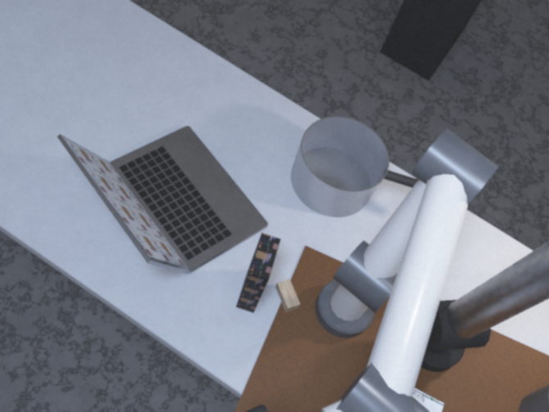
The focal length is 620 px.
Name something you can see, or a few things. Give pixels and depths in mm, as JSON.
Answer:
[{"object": "box", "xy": [258, 272], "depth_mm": 1110}, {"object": "block", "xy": [287, 295], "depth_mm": 1255}, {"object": "pot", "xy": [341, 167], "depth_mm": 1473}, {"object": "laptop", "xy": [172, 199], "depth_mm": 1329}]

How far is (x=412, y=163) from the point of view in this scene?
242.2cm

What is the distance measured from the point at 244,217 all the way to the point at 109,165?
30.5cm

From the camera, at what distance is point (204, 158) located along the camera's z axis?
1.401 meters

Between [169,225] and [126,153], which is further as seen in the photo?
[126,153]

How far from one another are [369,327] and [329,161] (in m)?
0.410

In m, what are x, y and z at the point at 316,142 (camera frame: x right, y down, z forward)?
(0.099, -0.149, 1.466)

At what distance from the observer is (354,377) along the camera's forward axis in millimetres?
1217

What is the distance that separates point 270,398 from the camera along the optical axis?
1165 mm

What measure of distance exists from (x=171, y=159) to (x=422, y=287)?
703 mm

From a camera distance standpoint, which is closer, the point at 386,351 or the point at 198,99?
the point at 386,351

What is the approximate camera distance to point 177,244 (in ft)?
4.195

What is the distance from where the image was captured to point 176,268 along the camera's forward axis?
3.886ft

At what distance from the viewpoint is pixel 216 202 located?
1.348 m

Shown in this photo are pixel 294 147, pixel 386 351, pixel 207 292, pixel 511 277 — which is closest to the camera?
pixel 386 351

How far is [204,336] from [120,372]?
2.354 feet

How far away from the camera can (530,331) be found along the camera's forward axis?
135.0 centimetres

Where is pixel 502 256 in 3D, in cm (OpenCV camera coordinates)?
(52.6, 11.6, 143.7)
